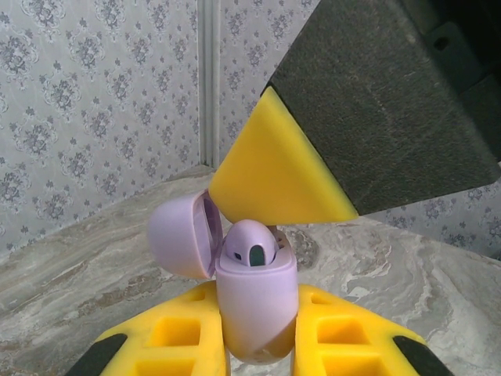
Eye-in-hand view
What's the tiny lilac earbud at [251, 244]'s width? It measures about 1.3 cm.
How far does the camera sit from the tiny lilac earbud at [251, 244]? Depth: 7.1 cm.
